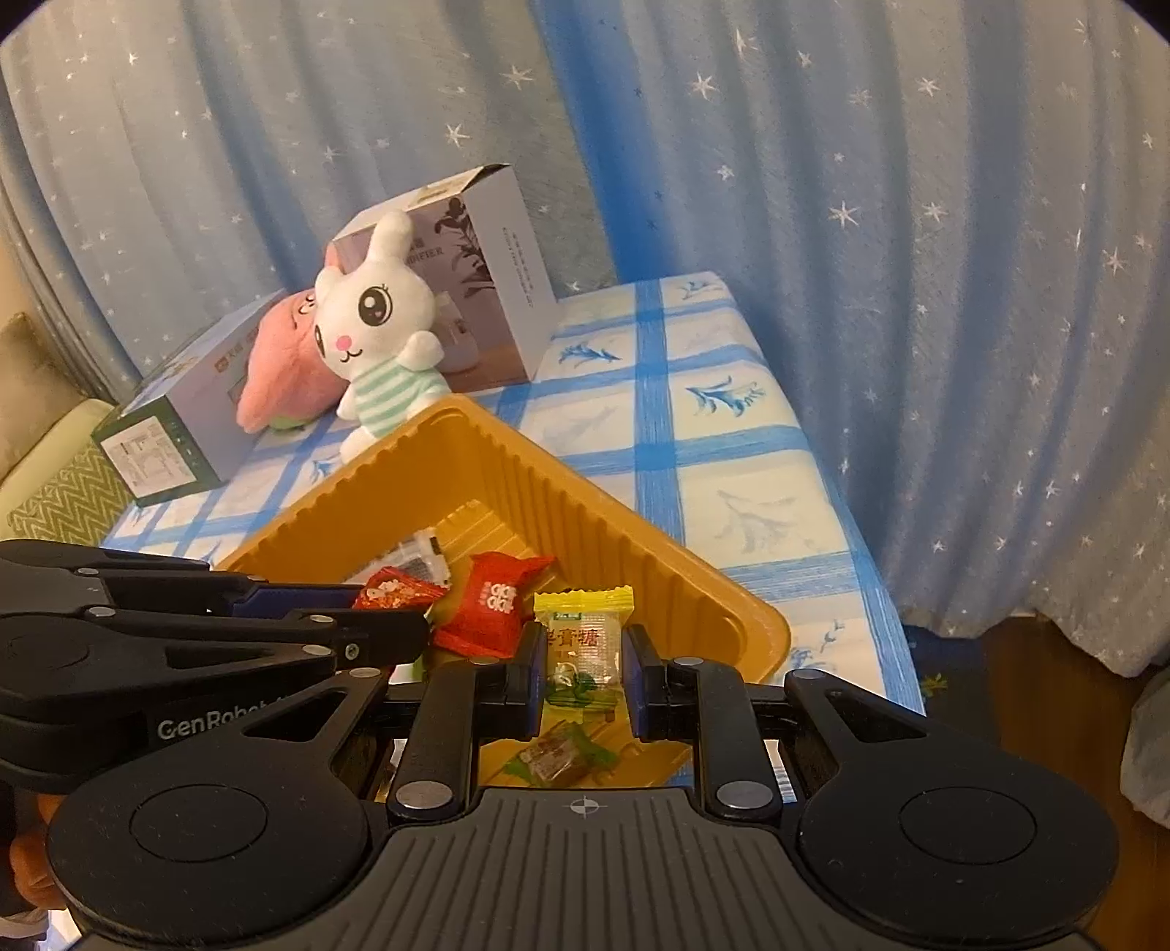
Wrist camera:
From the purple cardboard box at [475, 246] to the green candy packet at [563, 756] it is 365 mm.
